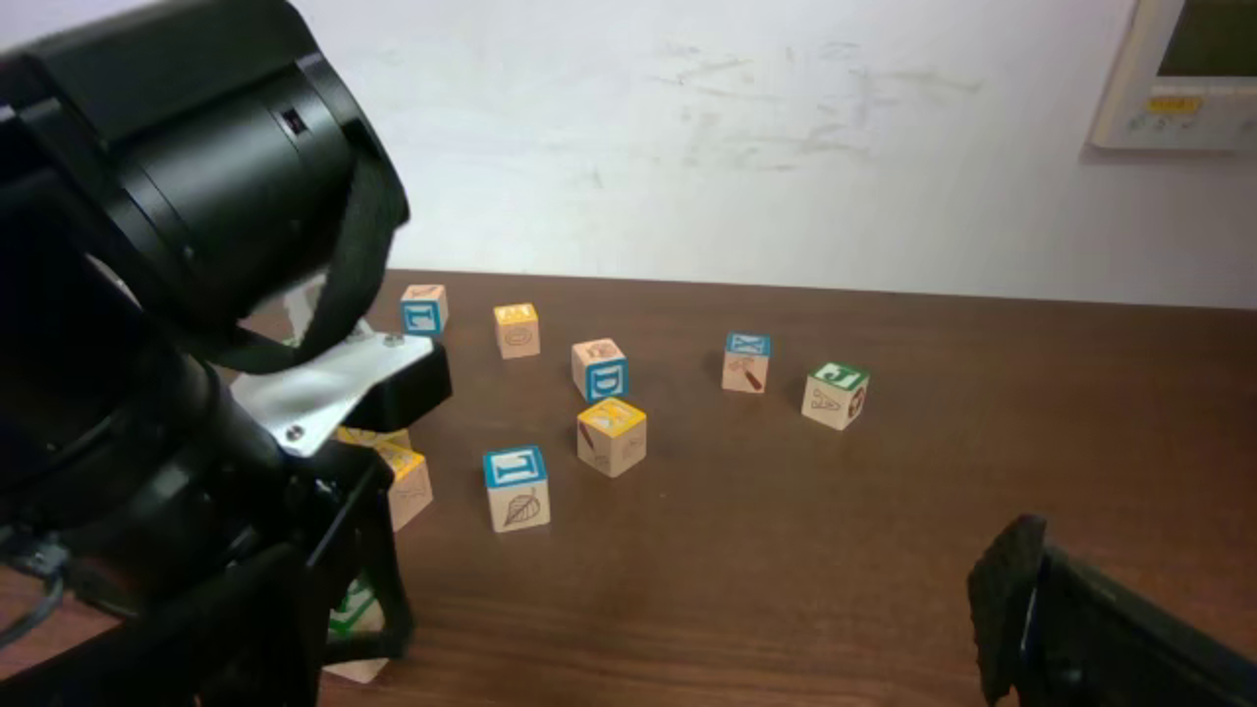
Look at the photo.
the block seen at (613,421) width: 0.039 m
the block seen at (613,421) camera depth: 0.369 m
